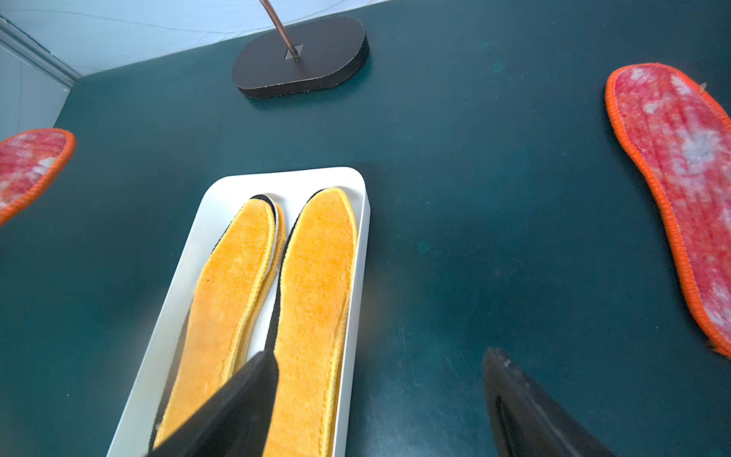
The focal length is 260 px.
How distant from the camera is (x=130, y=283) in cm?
31.2

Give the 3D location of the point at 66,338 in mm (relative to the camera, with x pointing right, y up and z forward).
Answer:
(-358, -126, 302)

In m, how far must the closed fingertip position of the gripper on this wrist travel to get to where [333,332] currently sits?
0.116

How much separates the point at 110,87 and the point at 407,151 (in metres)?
0.665

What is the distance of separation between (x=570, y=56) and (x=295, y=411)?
1.420 feet

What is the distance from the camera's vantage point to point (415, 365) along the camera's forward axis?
0.207m

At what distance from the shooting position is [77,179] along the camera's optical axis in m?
0.428

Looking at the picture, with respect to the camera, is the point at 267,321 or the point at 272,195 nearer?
the point at 267,321

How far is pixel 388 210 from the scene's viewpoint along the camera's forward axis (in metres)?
0.267

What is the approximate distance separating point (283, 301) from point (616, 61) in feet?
1.356

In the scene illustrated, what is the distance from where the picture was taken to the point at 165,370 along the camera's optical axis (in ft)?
0.765

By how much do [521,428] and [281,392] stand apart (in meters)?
0.180

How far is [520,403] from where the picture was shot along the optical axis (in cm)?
7.4

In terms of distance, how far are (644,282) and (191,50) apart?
747mm

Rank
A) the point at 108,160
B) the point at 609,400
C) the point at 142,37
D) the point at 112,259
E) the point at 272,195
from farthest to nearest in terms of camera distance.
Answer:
the point at 142,37 → the point at 108,160 → the point at 112,259 → the point at 272,195 → the point at 609,400

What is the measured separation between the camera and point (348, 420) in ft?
0.667

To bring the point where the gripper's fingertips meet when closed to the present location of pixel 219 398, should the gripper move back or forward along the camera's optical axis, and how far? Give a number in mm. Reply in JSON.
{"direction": "back", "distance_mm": 24}

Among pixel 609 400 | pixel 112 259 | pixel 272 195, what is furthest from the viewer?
pixel 112 259

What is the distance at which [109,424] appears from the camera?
249 millimetres

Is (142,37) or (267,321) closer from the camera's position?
(267,321)

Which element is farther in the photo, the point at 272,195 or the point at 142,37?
the point at 142,37

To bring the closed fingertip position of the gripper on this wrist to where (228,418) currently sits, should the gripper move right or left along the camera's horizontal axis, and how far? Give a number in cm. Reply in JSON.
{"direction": "left", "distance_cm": 4.3}

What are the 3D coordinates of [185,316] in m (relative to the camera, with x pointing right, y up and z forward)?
(-0.180, -0.084, 0.250)

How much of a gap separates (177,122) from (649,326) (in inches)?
24.12

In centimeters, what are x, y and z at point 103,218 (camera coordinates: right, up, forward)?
(-38.8, 0.8, 37.3)

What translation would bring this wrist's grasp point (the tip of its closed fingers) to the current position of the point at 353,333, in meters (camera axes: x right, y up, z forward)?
(-0.018, -0.035, 0.122)

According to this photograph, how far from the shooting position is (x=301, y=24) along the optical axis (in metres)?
0.418
